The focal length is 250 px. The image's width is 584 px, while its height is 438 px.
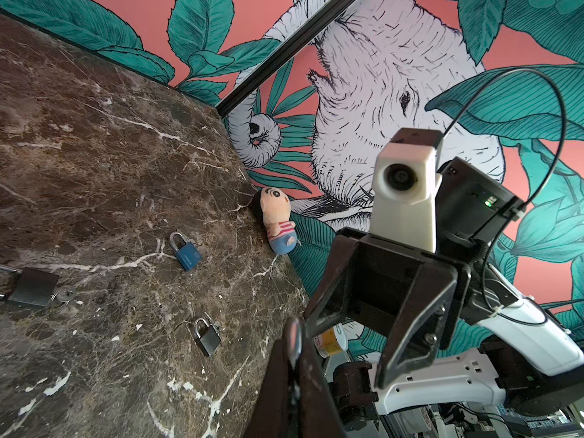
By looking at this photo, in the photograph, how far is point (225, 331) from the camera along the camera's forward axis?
1.399 ft

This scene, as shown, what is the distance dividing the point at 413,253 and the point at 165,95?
2.058 ft

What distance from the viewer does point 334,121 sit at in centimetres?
72.3

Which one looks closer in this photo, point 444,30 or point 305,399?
point 305,399

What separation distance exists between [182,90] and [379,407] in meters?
0.828

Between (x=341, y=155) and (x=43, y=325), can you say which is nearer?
(x=43, y=325)

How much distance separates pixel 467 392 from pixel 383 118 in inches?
23.09

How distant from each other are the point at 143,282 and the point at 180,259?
6.7 centimetres

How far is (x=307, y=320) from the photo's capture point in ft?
0.489

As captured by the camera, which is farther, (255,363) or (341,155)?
(341,155)

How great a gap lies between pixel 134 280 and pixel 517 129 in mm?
825

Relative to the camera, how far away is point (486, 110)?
58.8 centimetres

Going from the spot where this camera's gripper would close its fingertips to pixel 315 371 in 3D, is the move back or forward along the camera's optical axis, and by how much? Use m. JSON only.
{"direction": "back", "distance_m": 0.020}

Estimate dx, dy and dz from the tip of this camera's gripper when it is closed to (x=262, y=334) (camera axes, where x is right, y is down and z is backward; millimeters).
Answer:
(-59, 167, -402)

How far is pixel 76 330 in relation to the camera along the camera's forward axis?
0.263 m

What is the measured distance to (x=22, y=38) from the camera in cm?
34.4

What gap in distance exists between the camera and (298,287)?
702mm

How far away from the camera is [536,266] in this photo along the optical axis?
1.966ft

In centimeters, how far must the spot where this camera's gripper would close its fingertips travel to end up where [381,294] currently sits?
12.8

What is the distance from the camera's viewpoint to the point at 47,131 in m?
0.320

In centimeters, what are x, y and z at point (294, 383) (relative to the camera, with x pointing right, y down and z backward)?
(0.1, 4.6, -7.5)

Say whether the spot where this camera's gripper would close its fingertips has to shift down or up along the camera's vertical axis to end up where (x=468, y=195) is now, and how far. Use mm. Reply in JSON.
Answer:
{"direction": "up", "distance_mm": 68}

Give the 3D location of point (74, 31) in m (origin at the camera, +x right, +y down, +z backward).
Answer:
(-0.392, -0.315, -0.431)

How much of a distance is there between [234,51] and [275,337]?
2.250ft

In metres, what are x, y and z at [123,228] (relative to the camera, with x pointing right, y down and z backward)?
(-0.241, 0.012, -0.353)

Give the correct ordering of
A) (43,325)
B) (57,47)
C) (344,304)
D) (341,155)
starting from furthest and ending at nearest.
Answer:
1. (341,155)
2. (57,47)
3. (43,325)
4. (344,304)

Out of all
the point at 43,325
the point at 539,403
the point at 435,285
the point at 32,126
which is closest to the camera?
the point at 435,285
